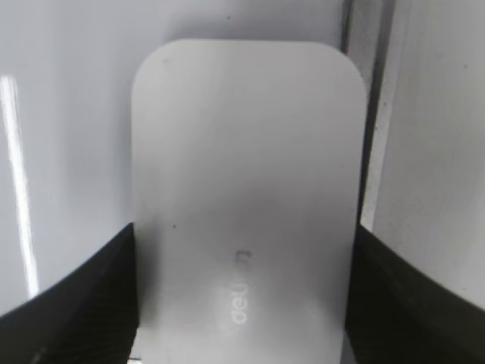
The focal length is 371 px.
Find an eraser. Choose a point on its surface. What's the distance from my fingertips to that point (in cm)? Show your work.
Where the fingertips would meet: at (240, 246), depth ≈ 12.1 cm
Eraser: at (242, 151), depth ≈ 9.9 cm
Ahead = object depth - fingertip depth = 9.9 - 12.1 = -2.2 cm
Right of the fingertips ≈ 0.1 cm
Down from the fingertips ≈ -3.0 cm
Total distance = sqrt(ahead^2 + right^2 + down^2) = sqrt((-2.2)^2 + 0.1^2 + (-3.0)^2) = 3.7 cm
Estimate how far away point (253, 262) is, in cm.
10.3
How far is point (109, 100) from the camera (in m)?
0.133
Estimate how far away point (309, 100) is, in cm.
9.8
